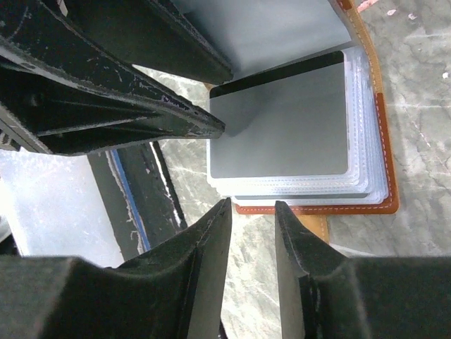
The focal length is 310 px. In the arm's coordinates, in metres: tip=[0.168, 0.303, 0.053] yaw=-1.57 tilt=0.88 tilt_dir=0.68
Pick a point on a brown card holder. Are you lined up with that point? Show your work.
Brown card holder: at (381, 208)
Where the gripper would land if lowered straight down: (296, 186)
Offset right in the image ≈ 0.051 m
Offset up in the image ≈ 0.000 m
Image right, in the arm's axes = (cos(yaw), sin(yaw)) = (cos(-1.57), sin(-1.57)) = (0.001, -1.000)
Image up, in the arm's axes = (-sin(yaw), cos(yaw)) = (1.000, 0.001)
Move = offset right × image right + offset up × image up = 0.051 × (0.001, -1.000) + 0.000 × (1.000, 0.001) = (0.000, -0.051) m
Target = tip + move = (0.168, 0.303) + (0.000, -0.051) = (0.168, 0.252) m
Length of the move = √(0.000² + (-0.051)²) = 0.051 m
Lined up (within 0.02 m)? 0.051 ≥ 0.02, so no
